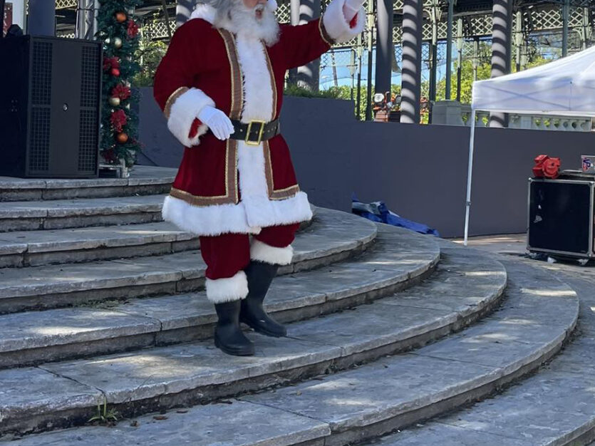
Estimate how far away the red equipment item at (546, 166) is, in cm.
1100.8
